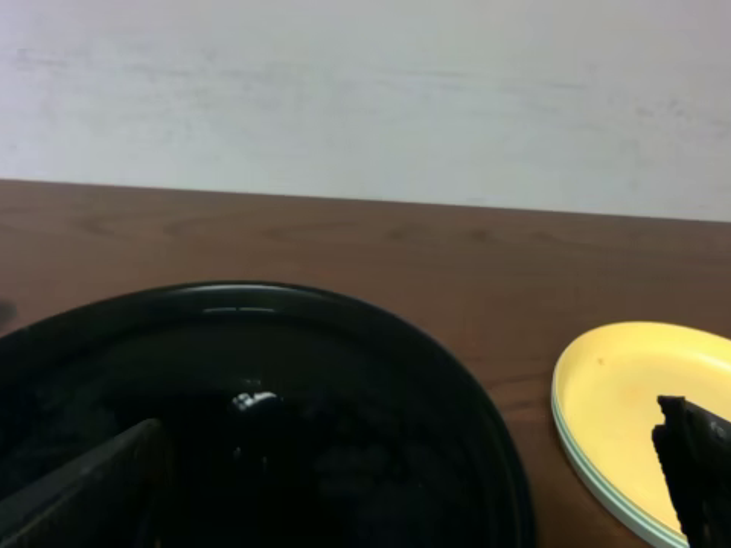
Query: Which one is closer to the lens, the spot at <232, 136> or the spot at <90, 492>, in this image? Use a full sentence.
Result: When the spot at <232, 136> and the spot at <90, 492> are compared by distance to the camera, the closer is the spot at <90, 492>.
Query: Looking from the camera, how much further away is the spot at <617, 341> than the spot at <137, 457> in inches? A rough figure will do. Use a full sentence.
Result: The extra depth of the spot at <617, 341> over the spot at <137, 457> is 11 inches.
Query: What's the camera depth reading for the spot at <51, 393> in inches? A rough figure will do. Use a full sentence.
Result: From the viewpoint of this photo, the spot at <51, 393> is 13 inches away.
Query: What distance is there between the spot at <710, 189> and the spot at <137, 457> in inches? A rough figure will do. Use a full sentence.
Result: Taking depth into account, the spot at <710, 189> and the spot at <137, 457> are 28 inches apart.
Query: Can you tell how far the spot at <495, 373> is from the camera in inches? A rough figure will do. Use a full sentence.
Result: The estimated depth of the spot at <495, 373> from the camera is 14 inches.
Query: What's the camera depth reading for the spot at <710, 189> in inches? A rough figure will do. Use a full sentence.
Result: The z-distance from the camera to the spot at <710, 189> is 23 inches.
